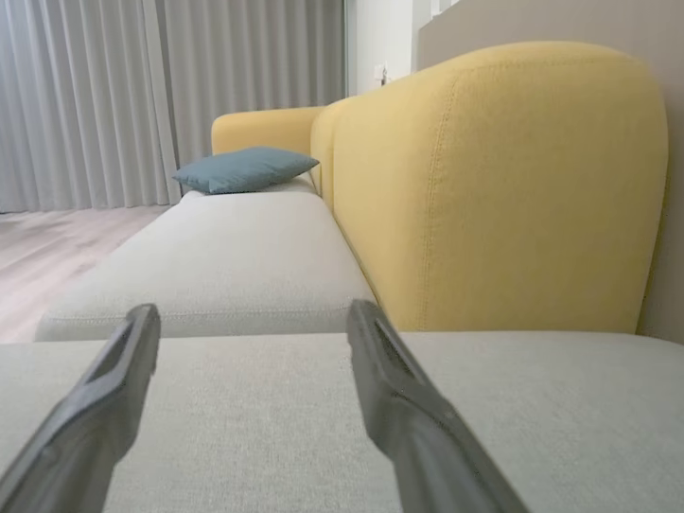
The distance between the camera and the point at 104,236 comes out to two hundred sixty-four centimetres.
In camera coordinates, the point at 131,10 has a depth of three hundred thirty-four centimetres.
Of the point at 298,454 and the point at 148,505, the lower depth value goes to the point at 148,505.
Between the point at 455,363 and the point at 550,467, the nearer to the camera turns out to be the point at 550,467.
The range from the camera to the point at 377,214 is eighty-three centimetres.
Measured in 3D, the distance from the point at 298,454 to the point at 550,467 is sixteen centimetres.
